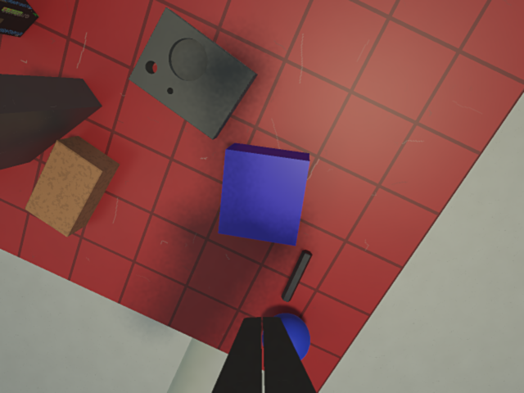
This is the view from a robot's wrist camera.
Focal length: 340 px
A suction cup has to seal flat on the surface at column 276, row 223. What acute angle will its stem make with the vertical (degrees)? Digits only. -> 0
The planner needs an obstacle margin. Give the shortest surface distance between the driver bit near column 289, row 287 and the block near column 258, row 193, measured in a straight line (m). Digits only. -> 0.017
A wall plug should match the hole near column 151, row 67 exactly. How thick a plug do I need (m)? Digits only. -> 0.009
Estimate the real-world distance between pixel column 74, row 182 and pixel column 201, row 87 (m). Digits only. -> 0.119
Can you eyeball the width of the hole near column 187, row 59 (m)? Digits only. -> 0.028
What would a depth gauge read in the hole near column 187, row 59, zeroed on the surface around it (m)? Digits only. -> 0.005
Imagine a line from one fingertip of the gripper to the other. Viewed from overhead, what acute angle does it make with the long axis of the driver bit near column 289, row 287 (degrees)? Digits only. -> 68
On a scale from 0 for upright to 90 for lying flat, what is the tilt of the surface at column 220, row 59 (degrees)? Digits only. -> 90
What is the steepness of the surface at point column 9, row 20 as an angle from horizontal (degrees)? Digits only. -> 90
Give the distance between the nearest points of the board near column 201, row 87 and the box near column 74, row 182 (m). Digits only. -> 0.065
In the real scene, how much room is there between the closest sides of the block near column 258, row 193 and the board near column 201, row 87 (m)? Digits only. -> 0.013
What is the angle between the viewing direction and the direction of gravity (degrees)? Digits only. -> 18
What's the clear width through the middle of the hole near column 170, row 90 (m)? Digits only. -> 0.005
